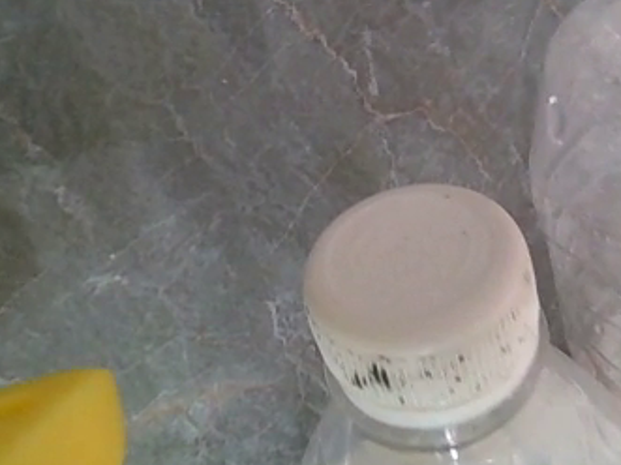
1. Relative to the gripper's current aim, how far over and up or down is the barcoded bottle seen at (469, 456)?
0.010 m right, 0.016 m down
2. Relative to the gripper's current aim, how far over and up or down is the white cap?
0.002 m right, 0.014 m up
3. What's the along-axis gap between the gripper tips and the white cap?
0.008 m
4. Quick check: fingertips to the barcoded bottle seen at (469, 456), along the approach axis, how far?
0.006 m
